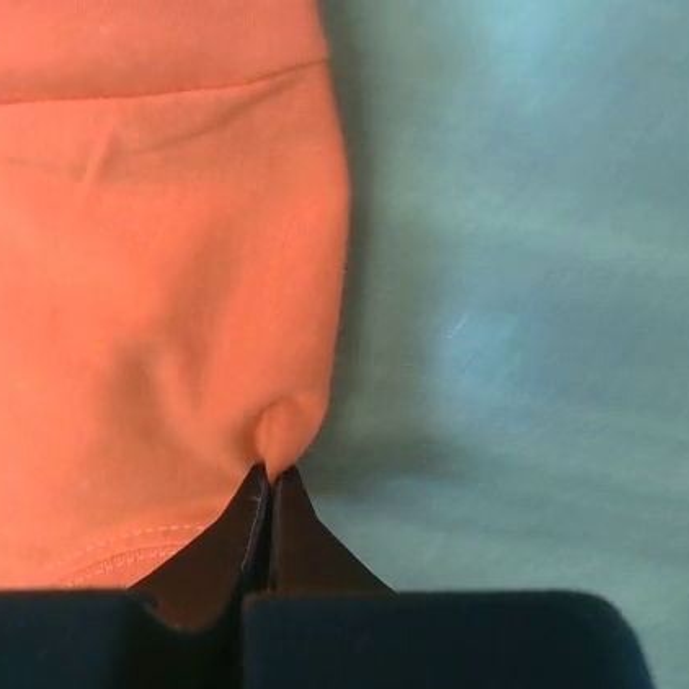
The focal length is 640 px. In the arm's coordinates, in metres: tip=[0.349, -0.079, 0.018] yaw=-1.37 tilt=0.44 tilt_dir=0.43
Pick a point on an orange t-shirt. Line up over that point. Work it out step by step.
Orange t-shirt: pixel (61, 216)
Going straight down, the gripper lands at: (277, 463)
Error right in the image ~ -0.043 m
Error up in the image ~ 0.059 m
Image right, in the arm's axes = (cos(yaw), sin(yaw)) = (cos(-1.37), sin(-1.37)) = (0.199, -0.980)
Image up, in the arm's axes = (-sin(yaw), cos(yaw)) = (0.980, 0.199)
Move = error right * image right + error up * image up = -0.043 * (0.199, -0.980) + 0.059 * (0.980, 0.199) = (0.049, 0.054) m
Goal = tip + move = (0.349, -0.079) + (0.049, 0.054) = (0.398, -0.025) m
Length of the move = sqrt(0.049**2 + 0.054**2) = 0.073 m
Lined up already (within 0.02 m)? 0.073 >= 0.02, so no
